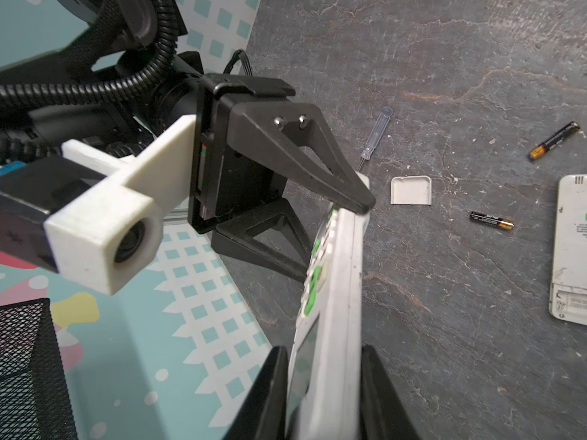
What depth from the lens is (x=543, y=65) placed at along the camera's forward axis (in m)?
0.24

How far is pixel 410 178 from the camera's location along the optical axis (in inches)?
13.51

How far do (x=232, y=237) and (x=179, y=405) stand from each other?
467 mm

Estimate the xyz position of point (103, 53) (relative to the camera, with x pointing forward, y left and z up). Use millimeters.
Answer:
(168, 114, 95)

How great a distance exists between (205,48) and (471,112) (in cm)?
56.3

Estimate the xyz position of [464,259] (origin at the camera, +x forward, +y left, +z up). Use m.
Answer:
(0.304, -0.217, -0.047)

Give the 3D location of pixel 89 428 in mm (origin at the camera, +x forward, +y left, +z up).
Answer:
(437, 306, -296)

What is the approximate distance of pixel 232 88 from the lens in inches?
5.54

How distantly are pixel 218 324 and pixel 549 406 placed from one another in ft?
1.94

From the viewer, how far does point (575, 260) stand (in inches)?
8.70

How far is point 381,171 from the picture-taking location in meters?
0.38

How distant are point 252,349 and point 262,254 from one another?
1.714 feet

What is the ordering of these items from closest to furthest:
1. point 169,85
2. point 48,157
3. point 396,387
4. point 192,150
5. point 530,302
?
point 48,157
point 192,150
point 169,85
point 530,302
point 396,387

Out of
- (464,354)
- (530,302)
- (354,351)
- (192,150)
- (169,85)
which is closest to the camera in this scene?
(354,351)

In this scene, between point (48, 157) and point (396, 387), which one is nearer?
point (48, 157)

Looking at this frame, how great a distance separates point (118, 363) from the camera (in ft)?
1.68

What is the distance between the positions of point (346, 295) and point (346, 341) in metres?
0.02

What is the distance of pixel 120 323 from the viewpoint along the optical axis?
0.56 metres

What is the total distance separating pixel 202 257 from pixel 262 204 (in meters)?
0.61

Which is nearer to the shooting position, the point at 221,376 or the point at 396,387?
the point at 396,387

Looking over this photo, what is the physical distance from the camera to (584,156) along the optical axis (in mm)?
221

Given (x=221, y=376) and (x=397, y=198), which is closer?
(x=397, y=198)

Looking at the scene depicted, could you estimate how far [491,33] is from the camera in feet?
0.87
